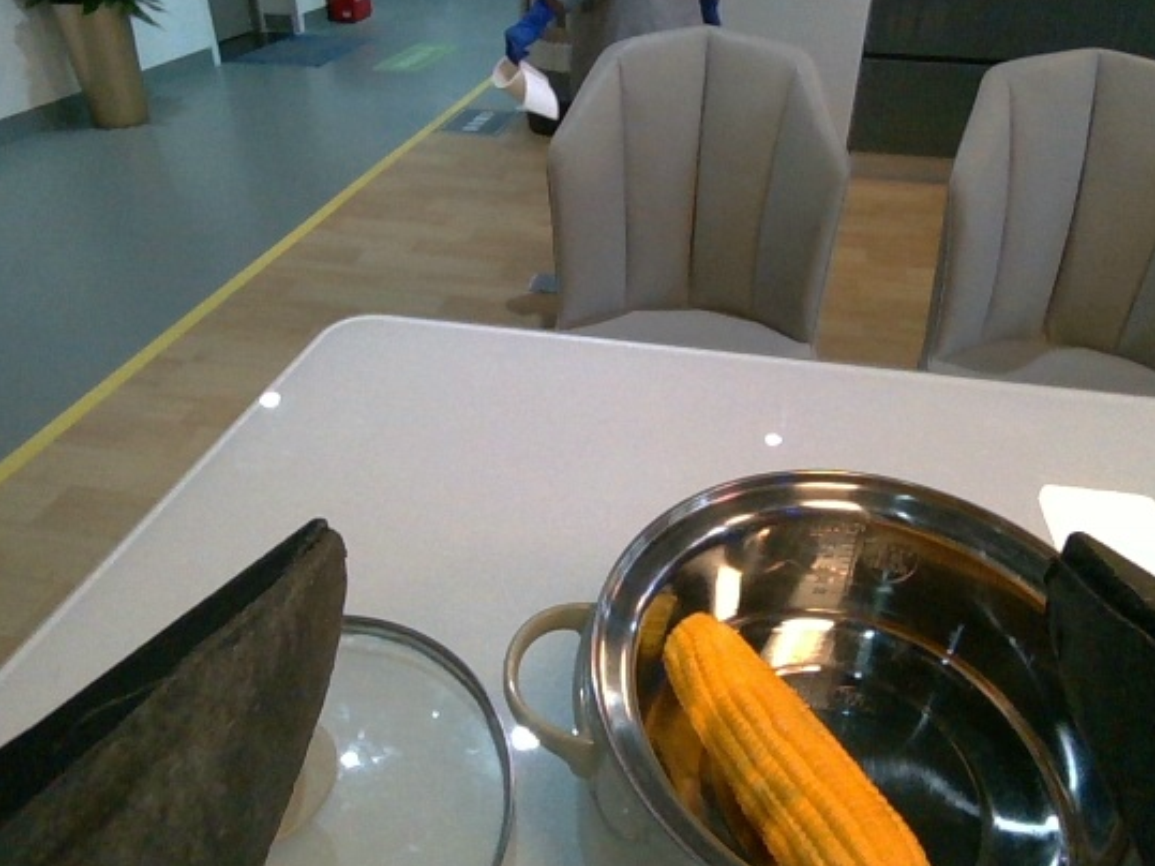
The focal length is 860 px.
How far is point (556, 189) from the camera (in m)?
1.37
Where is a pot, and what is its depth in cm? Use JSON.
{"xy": [637, 586], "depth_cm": 38.9}
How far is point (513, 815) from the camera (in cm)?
42.5
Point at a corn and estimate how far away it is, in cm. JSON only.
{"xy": [785, 757], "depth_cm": 33.4}
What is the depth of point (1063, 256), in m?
1.36
